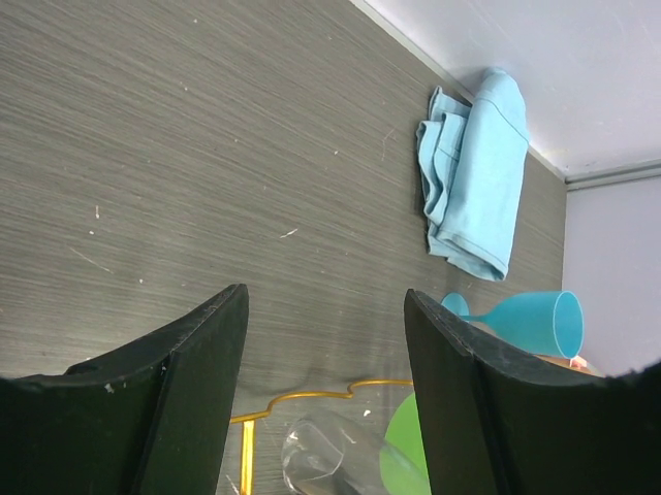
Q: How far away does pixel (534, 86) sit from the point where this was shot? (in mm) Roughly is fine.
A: Approximately 676 millimeters
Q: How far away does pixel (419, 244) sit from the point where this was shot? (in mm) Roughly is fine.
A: Approximately 578 millimeters
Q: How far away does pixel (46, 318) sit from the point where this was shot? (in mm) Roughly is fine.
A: Approximately 305 millimeters
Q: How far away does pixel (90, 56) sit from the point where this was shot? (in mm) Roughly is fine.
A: Approximately 336 millimeters
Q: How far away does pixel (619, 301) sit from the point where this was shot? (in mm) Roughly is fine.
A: Approximately 809 millimeters
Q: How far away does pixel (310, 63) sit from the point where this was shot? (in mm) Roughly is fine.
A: Approximately 480 millimeters
